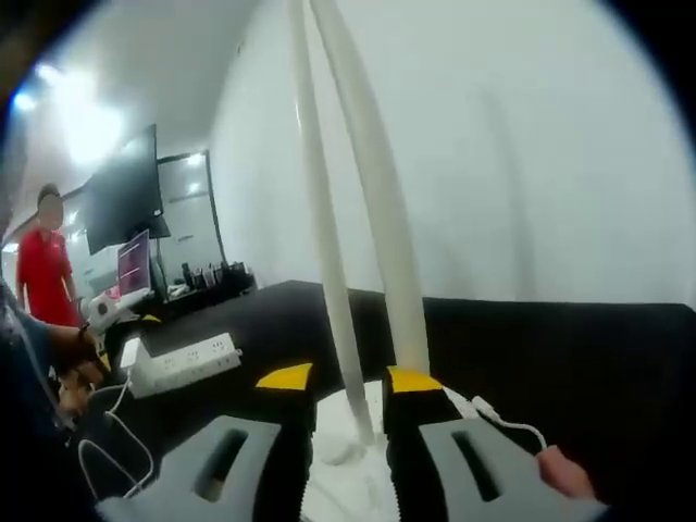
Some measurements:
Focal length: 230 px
**Question:** The strip @ (185, 364) — depth? [centimeters] Answer in JSON.
**Answer:** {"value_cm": 24.3}

**Question:** Which is closer: point (176, 226), the lamp stem @ (332, 283)? Answer in JSON.
**Answer:** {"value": "lamp stem @ (332, 283)"}

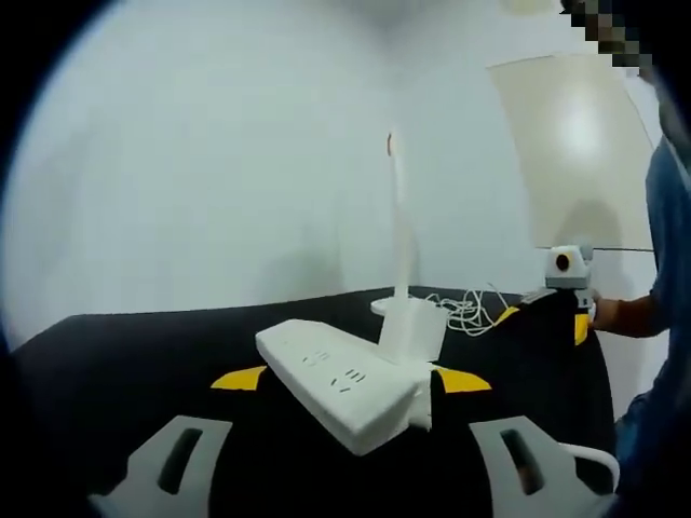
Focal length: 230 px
**Question:** The white power strip @ (340, 383) — depth? [centimeters] Answer in JSON.
**Answer:** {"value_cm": 14.8}

**Question:** Which is closer: point (417, 185), point (207, 341)? Answer in JSON.
**Answer:** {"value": "point (207, 341)"}

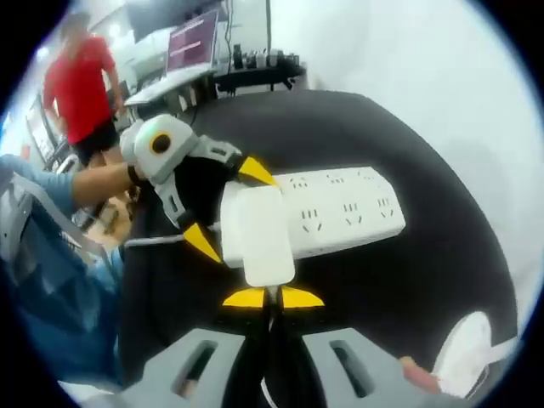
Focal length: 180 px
**Question:** The power strip @ (340, 212) — depth? [centimeters] Answer in JSON.
**Answer:** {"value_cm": 17.3}

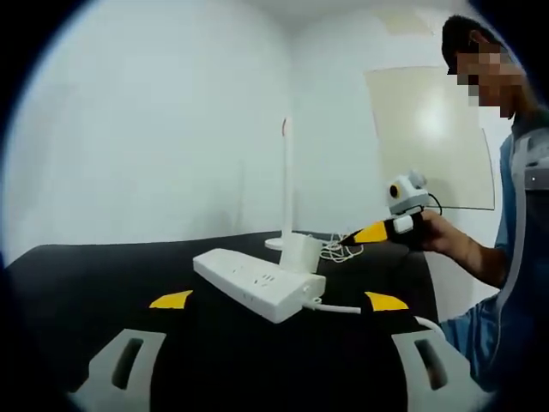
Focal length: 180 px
**Question:** Point (240, 227) — depth? [centimeters] Answer in JSON.
**Answer:** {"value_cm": 77.9}

